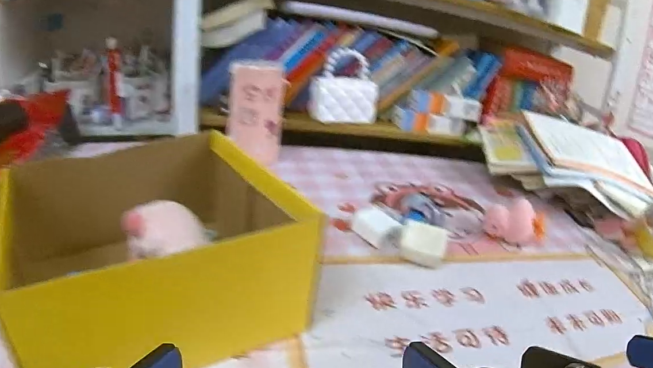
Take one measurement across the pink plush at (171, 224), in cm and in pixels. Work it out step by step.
Physical span ~ 6.9 cm
Edge pixels: (126, 237), (198, 218)
Span in the image = sqrt((198 - 126)**2 + (237 - 218)**2) = 74 px
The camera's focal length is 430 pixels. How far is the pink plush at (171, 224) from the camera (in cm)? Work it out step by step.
Depth = focal length * physical span / span in the image = 430 * 6.9 / 74 = 40.1 cm
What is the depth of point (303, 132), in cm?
81.5
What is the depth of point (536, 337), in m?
0.390
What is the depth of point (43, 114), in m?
0.643
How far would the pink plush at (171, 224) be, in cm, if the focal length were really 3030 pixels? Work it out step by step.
Depth = focal length * physical span / span in the image = 3030 * 6.9 / 74 = 282.5 cm
